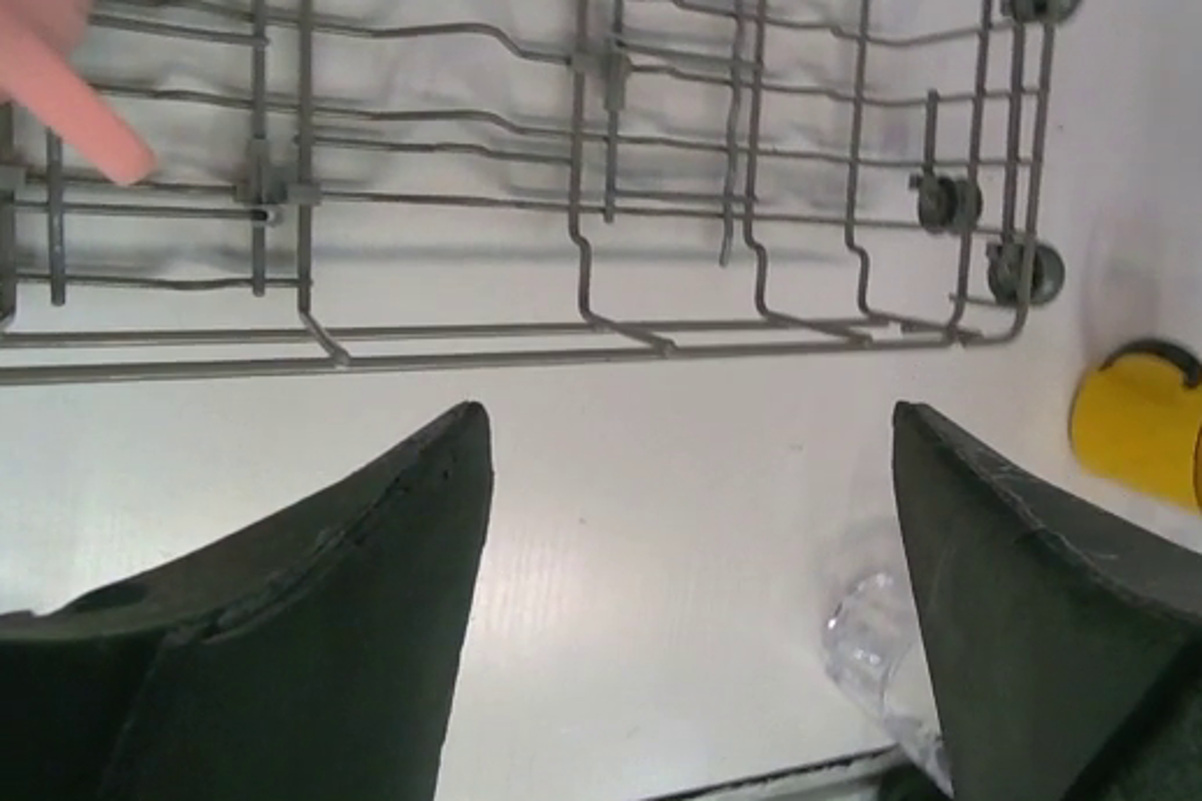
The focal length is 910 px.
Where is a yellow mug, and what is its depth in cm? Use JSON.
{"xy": [1177, 428], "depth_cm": 50.0}
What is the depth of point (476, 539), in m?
0.141
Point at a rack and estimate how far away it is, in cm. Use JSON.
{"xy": [662, 66], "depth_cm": 38.1}
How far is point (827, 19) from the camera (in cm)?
42.3
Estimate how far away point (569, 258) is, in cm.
37.4
